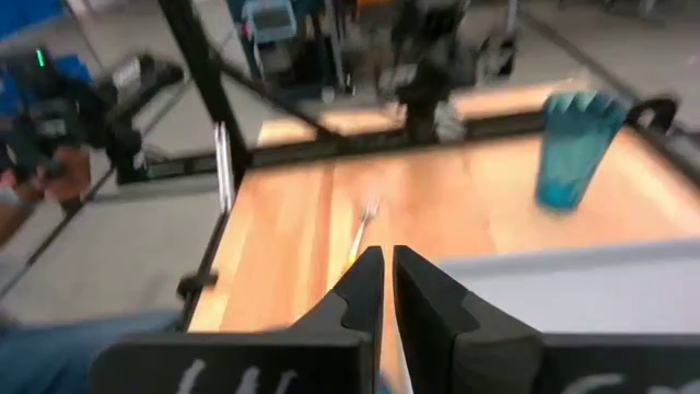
Tapping the tray located at x=569, y=285 on its left edge sends it which way, away from the centre or toward the centre of the image?
away from the centre
If a spotlight crossed the photo starting at the right edge, would it light the cup after or before lighting the centre?
before
